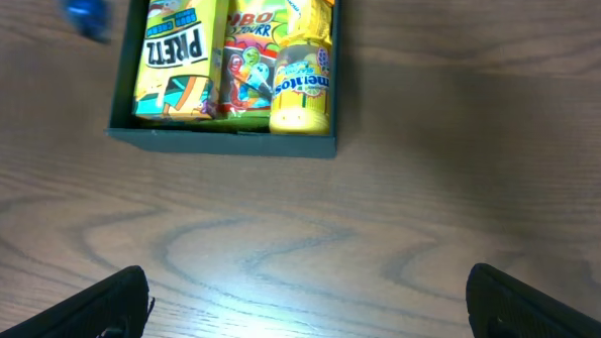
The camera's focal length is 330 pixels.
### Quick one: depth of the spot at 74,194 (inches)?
14.1

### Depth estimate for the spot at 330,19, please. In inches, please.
12.9

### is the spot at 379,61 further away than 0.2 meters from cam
yes

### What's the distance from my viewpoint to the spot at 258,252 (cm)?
32.9

